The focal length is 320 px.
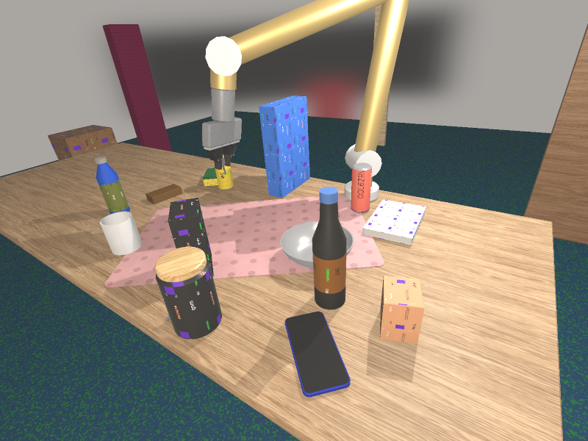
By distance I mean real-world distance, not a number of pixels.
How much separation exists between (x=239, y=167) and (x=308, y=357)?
951 mm

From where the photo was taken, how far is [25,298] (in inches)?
72.55

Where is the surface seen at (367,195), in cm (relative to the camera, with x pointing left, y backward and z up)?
(-20.2, -87.5, 6.8)

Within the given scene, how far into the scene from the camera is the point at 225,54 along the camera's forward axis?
0.707 m

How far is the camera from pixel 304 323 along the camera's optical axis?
1.834 feet

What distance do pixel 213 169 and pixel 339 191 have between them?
0.500 metres

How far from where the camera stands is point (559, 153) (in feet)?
5.939

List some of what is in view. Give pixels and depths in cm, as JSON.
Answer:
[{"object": "box", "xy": [189, 226], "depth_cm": 62.9}, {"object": "bottle", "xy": [110, 187], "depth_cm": 94.8}]

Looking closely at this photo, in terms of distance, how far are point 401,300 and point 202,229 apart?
396mm

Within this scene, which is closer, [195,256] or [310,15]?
[195,256]

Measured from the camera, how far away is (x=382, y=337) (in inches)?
20.71

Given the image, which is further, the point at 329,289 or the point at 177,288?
the point at 329,289

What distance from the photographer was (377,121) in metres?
0.863

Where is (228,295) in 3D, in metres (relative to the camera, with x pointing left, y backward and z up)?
(0.134, -0.646, -0.152)

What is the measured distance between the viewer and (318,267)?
554 mm

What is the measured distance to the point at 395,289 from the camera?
512mm

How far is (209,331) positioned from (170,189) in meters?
0.673

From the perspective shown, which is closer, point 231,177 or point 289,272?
point 289,272
